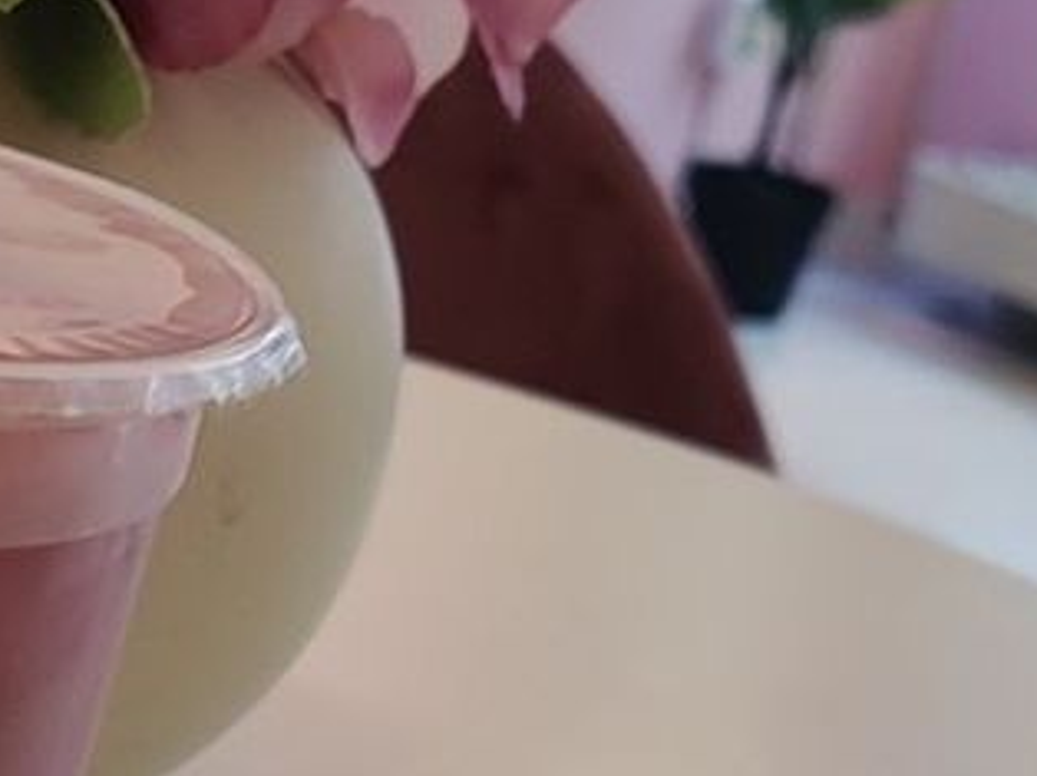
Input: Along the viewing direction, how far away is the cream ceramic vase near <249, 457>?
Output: Looks like 61.8 centimetres.
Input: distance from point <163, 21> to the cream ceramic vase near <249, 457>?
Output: roughly 4.9 centimetres
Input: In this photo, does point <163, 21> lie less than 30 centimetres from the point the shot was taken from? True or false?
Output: false
